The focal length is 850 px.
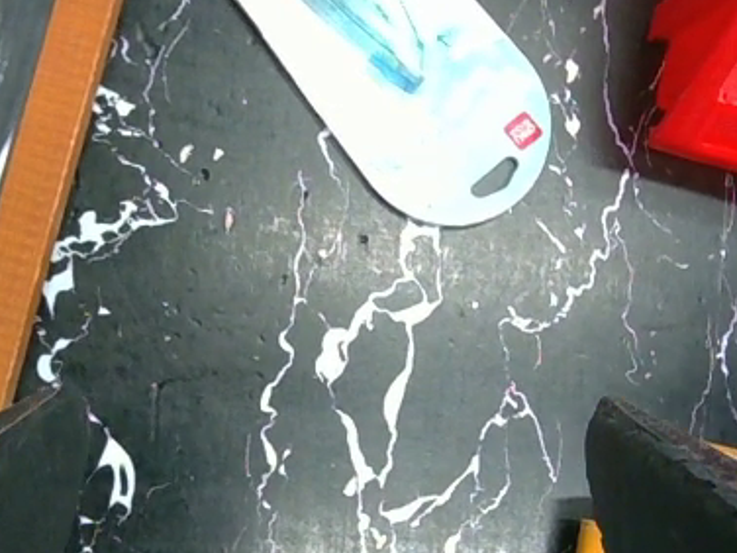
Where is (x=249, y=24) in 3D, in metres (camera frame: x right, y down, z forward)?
(-0.045, -0.095, 0.322)

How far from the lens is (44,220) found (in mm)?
279

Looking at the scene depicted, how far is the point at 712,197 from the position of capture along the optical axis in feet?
1.14

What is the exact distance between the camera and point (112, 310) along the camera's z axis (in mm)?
304

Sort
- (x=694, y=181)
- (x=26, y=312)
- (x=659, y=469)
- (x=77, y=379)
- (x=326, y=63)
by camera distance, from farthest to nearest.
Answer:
(x=694, y=181) > (x=326, y=63) > (x=77, y=379) > (x=26, y=312) > (x=659, y=469)

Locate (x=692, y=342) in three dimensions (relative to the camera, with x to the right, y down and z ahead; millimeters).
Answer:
(129, 26, 341)

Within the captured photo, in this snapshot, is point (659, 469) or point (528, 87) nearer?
point (659, 469)

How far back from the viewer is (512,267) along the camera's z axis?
33.0cm

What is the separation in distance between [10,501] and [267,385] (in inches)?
7.76

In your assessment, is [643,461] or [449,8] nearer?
[643,461]

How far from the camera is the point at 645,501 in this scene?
121 mm

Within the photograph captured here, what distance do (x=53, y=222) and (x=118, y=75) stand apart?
0.07 meters

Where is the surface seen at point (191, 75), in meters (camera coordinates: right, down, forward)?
(-0.066, -0.074, 0.316)

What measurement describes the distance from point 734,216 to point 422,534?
179 millimetres

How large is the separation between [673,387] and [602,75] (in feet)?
0.42

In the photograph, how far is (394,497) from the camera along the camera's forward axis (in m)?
0.32

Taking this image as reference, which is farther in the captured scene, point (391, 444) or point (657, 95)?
point (657, 95)

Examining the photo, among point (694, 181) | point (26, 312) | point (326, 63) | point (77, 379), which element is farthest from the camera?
point (694, 181)

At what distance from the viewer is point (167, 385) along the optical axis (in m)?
0.30

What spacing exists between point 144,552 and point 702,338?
0.757ft

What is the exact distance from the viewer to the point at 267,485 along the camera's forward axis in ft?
1.01

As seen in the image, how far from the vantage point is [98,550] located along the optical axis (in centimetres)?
29.6

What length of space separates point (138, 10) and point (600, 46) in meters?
0.18
